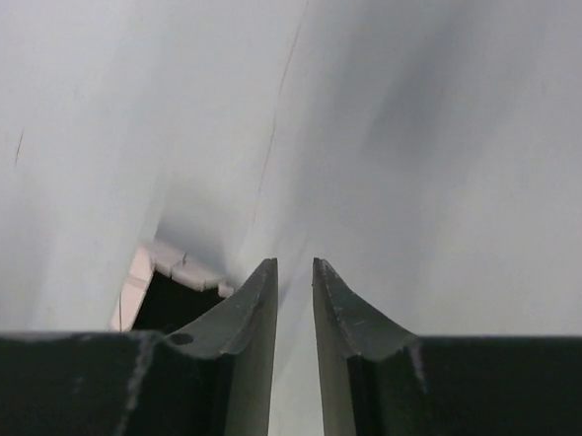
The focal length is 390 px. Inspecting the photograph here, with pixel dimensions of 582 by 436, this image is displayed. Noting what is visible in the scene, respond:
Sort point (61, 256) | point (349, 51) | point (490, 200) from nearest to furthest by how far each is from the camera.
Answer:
point (490, 200)
point (349, 51)
point (61, 256)

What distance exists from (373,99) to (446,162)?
0.047 m

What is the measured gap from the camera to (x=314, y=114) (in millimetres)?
201

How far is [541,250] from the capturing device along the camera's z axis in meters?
0.163

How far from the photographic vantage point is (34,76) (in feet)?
0.929

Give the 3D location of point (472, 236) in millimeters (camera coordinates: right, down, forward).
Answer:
(82, 8, 174)

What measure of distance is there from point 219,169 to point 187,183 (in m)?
0.024

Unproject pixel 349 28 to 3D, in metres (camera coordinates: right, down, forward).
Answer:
(0.029, -0.095, 0.193)

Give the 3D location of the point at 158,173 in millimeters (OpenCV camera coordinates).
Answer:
(-83, -28, 241)

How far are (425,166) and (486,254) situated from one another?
48 millimetres

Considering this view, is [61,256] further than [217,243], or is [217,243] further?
[61,256]

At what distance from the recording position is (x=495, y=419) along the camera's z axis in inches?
1.16

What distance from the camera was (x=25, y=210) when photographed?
29.0 cm

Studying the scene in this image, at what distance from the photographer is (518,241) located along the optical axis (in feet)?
0.546

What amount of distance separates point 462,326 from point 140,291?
0.189 m

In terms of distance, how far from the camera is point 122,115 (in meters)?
0.251

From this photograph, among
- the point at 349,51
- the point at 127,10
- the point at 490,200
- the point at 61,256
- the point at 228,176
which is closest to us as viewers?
the point at 490,200

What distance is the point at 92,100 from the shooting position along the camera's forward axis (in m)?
0.261

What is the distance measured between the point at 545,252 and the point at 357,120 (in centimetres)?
10.3

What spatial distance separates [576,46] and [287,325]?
0.183 metres

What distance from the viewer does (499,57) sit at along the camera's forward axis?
167mm

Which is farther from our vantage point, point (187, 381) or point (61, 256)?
point (61, 256)
